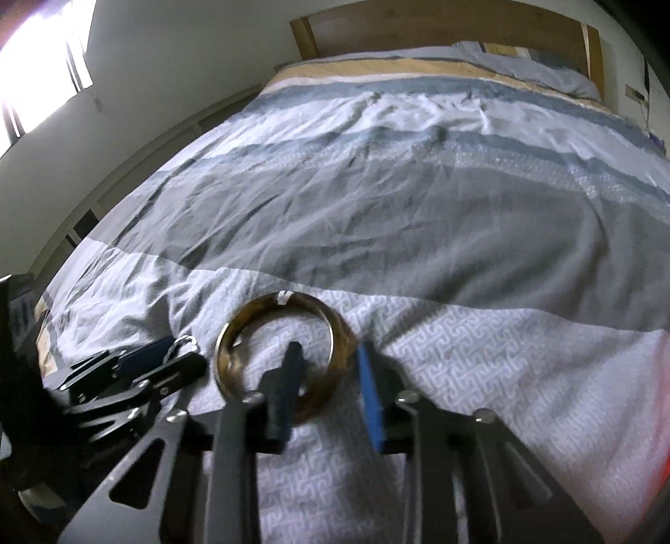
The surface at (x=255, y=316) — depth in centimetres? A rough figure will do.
~15 centimeters
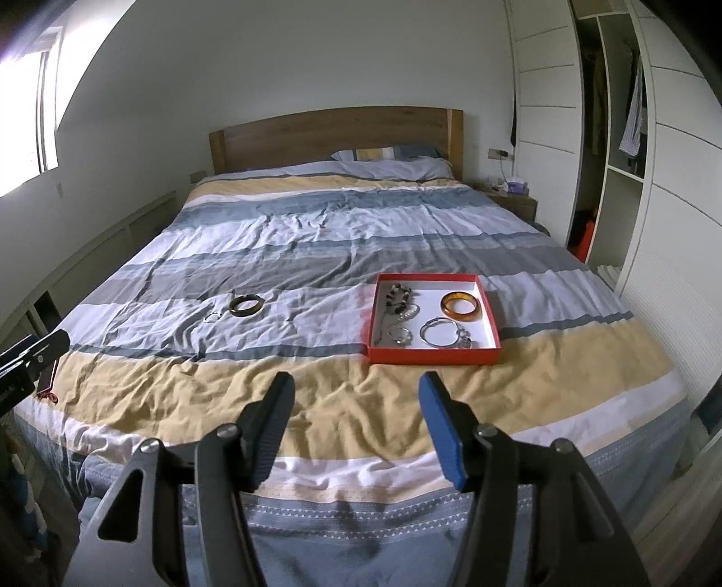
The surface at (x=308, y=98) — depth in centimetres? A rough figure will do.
~154 centimeters
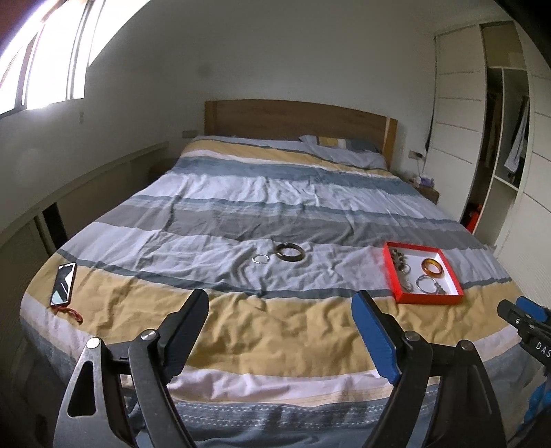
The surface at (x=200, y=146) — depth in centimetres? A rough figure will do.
~144 centimeters
